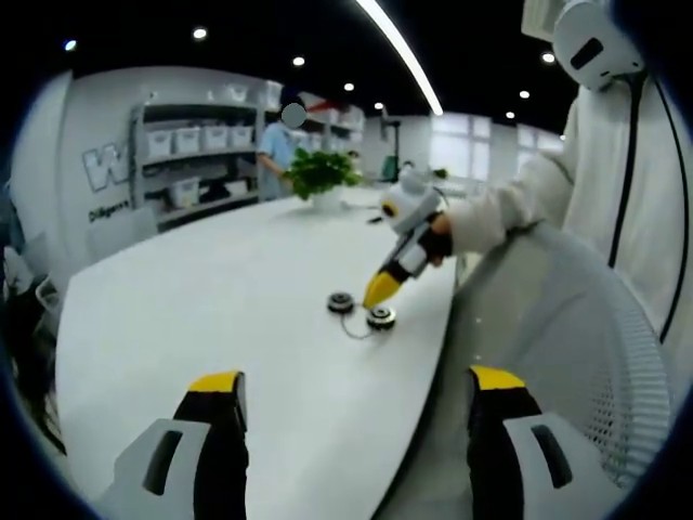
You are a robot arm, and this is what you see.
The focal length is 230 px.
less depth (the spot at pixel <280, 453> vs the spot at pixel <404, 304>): the spot at pixel <280, 453>
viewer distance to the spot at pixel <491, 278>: 13.4 inches
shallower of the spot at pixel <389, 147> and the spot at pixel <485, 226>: the spot at pixel <485, 226>
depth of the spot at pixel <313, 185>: 37.2 inches
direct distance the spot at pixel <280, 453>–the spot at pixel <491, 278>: 15.1 inches
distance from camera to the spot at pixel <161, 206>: 72.3 inches
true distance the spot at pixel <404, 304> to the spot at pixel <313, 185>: 29.5 inches
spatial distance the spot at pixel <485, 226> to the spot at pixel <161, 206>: 111.1 inches
